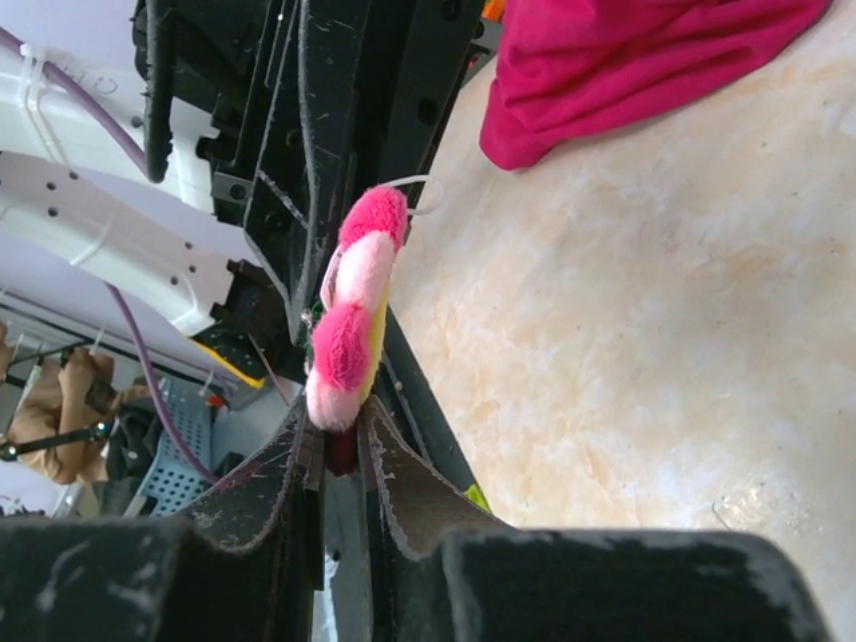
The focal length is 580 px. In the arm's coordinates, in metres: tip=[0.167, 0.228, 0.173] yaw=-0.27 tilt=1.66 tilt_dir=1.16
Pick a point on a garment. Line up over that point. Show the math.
Garment: at (605, 60)
Spot straight below the gripper: (723, 573)
Offset right in the image ≈ 0.095 m (as if seen from straight overhead; perspective puts the point's pixel left of the landing spot)
Offset up in the image ≈ 0.271 m
Image right, in the arm's axes = (cos(yaw), sin(yaw)) = (cos(-0.27), sin(-0.27)) = (0.964, -0.267)
Image up, in the arm's axes = (-sin(yaw), cos(yaw)) = (0.267, 0.964)
Move = offset right × image right + offset up × image up = 0.095 × (0.964, -0.267) + 0.271 × (0.267, 0.964) = (0.164, 0.236) m
Goal = tip + move = (0.167, 0.228) + (0.164, 0.236) = (0.331, 0.464) m
Distance to move = √(0.164² + 0.236²) = 0.287 m
Lined up before moving (within 0.02 m)? 0.287 ≥ 0.02, so no
